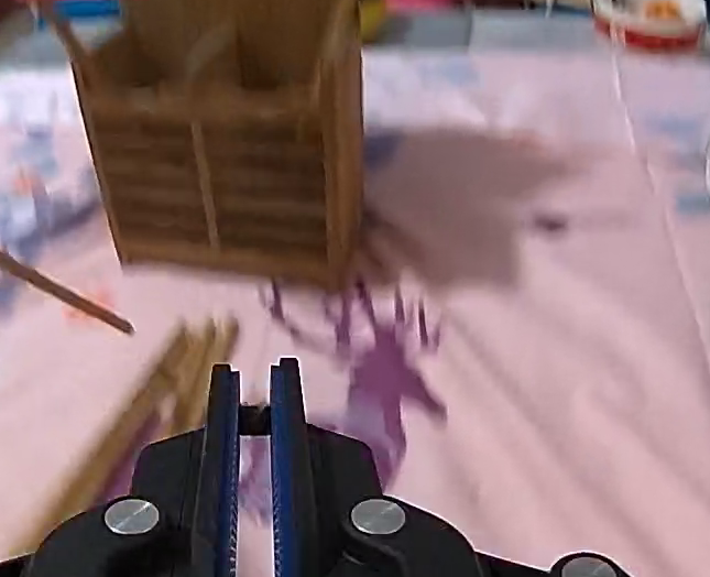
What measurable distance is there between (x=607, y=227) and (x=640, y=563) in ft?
0.75

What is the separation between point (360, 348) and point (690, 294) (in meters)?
0.19

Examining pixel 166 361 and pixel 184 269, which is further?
pixel 184 269

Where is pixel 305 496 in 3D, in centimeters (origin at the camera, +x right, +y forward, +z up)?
(-0.6, 8.9, -2.8)

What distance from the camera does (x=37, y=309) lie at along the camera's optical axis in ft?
1.20

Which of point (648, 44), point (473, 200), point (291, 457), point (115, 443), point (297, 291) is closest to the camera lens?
point (291, 457)

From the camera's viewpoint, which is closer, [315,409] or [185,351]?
[315,409]

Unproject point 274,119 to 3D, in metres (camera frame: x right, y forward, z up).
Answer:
(-0.038, 0.321, 0.082)

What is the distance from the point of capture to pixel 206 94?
32.0cm

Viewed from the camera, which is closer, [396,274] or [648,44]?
[396,274]

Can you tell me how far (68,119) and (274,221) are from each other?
0.31 meters

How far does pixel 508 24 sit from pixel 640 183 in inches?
13.89

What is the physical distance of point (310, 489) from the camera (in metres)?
0.09

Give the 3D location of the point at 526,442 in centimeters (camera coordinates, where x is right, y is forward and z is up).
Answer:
(7.7, 29.1, -6.9)

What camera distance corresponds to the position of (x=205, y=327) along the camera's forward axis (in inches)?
13.98

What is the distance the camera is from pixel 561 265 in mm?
383

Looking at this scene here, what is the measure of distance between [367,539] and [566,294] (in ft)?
1.01

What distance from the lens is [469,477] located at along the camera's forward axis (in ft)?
0.92

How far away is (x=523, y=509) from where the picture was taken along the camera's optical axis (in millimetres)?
266

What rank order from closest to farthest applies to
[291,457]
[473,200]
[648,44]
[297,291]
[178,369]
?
[291,457]
[178,369]
[297,291]
[473,200]
[648,44]

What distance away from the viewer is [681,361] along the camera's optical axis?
1.058 ft

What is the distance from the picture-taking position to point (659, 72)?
0.54 metres

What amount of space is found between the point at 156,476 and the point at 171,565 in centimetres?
2.0
